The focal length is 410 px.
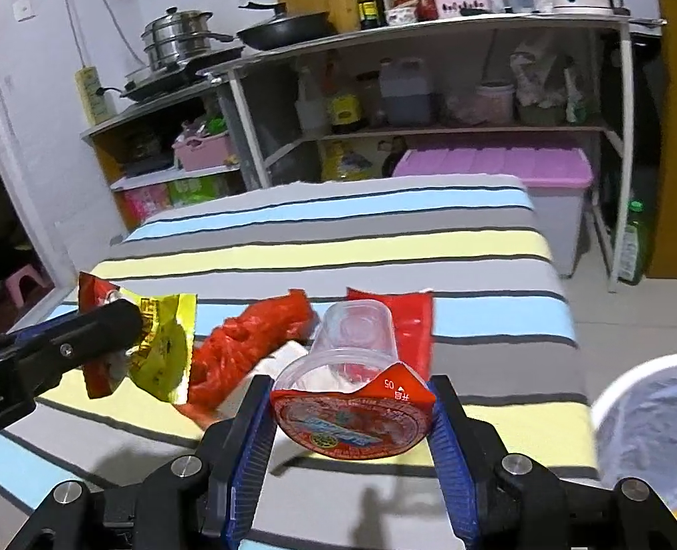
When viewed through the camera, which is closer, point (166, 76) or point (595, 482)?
point (595, 482)

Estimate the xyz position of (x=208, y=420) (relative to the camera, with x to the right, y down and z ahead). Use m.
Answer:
(-0.088, 0.097, 0.255)

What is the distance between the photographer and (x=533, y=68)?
0.918m

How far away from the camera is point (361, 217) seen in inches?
18.32

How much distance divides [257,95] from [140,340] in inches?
45.20

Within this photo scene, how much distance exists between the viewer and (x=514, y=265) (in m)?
0.330

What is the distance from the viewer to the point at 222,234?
514 millimetres

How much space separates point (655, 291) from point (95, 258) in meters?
1.928

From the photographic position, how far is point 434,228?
16.13 inches

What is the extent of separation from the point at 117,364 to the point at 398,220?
0.344m

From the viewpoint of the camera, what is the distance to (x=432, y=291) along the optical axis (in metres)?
0.325

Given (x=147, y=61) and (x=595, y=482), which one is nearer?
(x=595, y=482)

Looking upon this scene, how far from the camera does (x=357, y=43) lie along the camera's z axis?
91.4cm

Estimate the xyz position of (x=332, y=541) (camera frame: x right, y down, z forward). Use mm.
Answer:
(-4, 134, 176)

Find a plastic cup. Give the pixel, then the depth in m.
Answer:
(350, 370), 0.107 m

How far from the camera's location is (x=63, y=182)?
1.250 m

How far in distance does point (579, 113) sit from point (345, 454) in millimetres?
1223

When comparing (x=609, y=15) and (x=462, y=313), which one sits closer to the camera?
(x=462, y=313)

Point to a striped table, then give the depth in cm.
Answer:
(417,243), 39.3 cm
